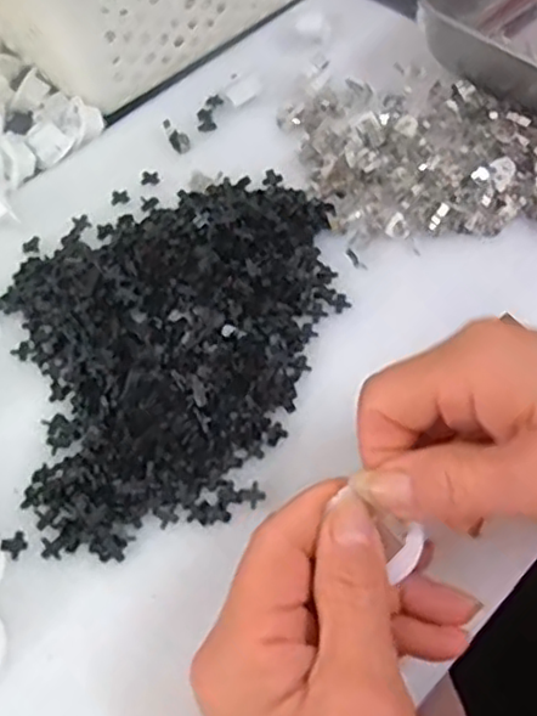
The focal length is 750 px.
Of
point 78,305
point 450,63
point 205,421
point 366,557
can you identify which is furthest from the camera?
point 450,63

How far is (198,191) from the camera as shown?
400 millimetres

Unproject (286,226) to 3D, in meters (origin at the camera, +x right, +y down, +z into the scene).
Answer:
(0.009, -0.066, 0.370)

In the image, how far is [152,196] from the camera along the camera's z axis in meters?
0.400

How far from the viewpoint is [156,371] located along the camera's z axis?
336 mm

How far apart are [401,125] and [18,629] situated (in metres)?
0.301

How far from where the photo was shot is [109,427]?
1.068ft

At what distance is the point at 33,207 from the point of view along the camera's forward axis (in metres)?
0.405

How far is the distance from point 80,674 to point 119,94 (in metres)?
0.311

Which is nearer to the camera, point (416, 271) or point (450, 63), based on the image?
point (416, 271)

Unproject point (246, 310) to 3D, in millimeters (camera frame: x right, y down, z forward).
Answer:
(-10, -22, 346)

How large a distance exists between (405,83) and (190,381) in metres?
0.224

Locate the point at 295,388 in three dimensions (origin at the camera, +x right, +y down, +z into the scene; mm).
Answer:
(12, 13, 338)

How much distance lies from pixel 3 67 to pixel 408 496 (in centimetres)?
37.6

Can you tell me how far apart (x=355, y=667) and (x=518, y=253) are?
0.728 feet

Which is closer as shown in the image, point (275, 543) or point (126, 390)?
point (275, 543)

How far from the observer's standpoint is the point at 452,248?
0.367 metres

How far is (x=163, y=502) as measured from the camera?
31.5 centimetres

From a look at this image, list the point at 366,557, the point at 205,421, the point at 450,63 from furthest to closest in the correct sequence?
1. the point at 450,63
2. the point at 205,421
3. the point at 366,557

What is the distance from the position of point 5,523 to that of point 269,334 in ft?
0.447

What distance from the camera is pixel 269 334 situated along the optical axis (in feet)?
1.130

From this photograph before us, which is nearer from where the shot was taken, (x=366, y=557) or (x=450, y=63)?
(x=366, y=557)

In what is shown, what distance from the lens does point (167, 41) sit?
436mm
